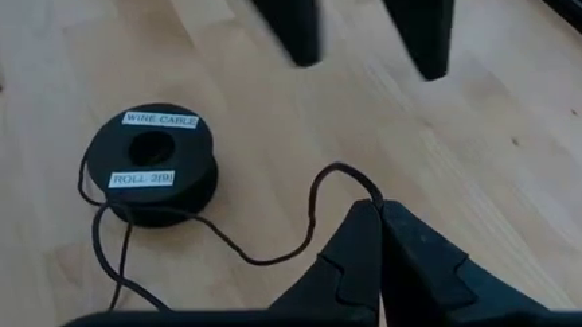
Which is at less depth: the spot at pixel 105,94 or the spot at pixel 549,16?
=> The spot at pixel 105,94
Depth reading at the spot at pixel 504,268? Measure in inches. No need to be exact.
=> Roughly 10 in
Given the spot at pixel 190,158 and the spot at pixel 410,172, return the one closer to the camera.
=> The spot at pixel 190,158
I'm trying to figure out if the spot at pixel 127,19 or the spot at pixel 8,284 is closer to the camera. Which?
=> The spot at pixel 8,284
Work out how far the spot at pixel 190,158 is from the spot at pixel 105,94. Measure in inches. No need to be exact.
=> Roughly 4 in
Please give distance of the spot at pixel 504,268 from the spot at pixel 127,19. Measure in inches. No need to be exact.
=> Roughly 13 in
